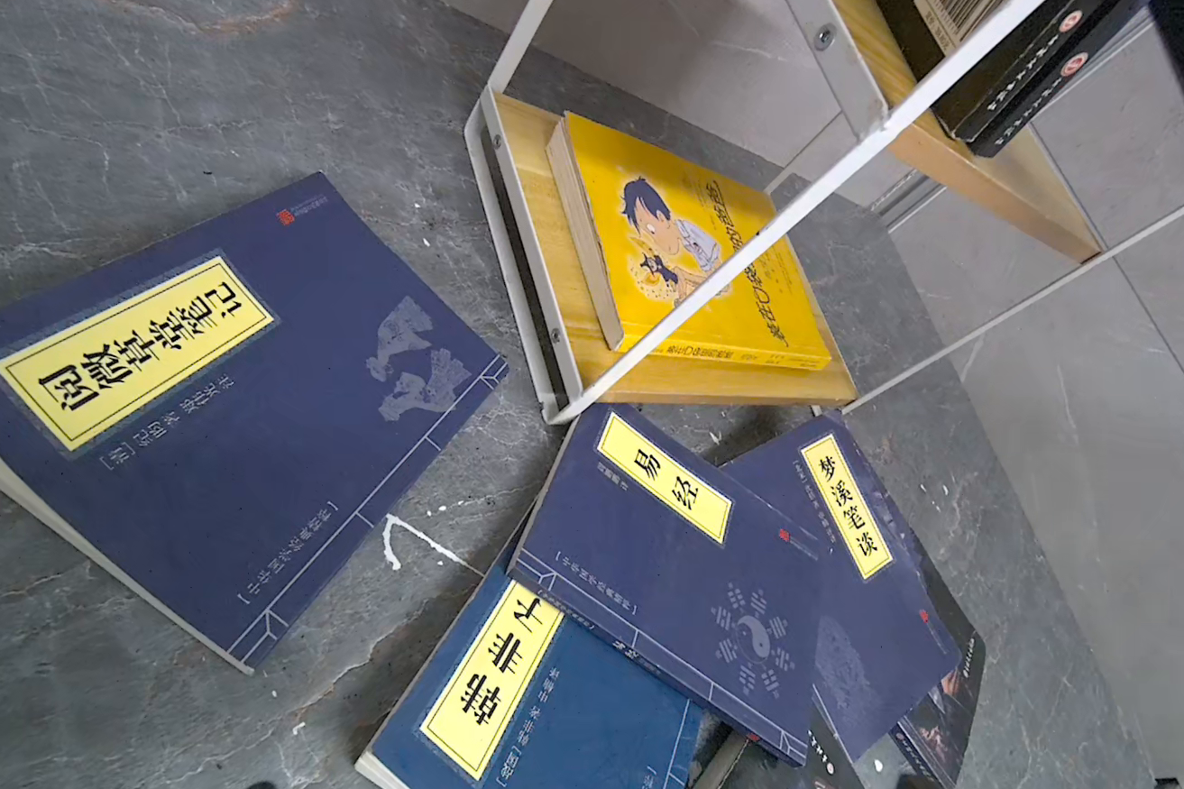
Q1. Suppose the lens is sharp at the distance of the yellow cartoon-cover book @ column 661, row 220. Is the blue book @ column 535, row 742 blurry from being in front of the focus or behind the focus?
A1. In front of the focus

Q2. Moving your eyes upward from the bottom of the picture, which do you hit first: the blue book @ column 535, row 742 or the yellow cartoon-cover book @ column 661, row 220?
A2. The blue book

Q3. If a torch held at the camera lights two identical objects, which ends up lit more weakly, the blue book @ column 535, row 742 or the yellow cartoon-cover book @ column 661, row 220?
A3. The yellow cartoon-cover book

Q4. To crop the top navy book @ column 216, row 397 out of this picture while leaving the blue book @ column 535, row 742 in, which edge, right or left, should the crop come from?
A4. Left

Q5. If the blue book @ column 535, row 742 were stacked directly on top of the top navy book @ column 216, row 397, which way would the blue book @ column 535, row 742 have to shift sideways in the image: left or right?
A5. Left

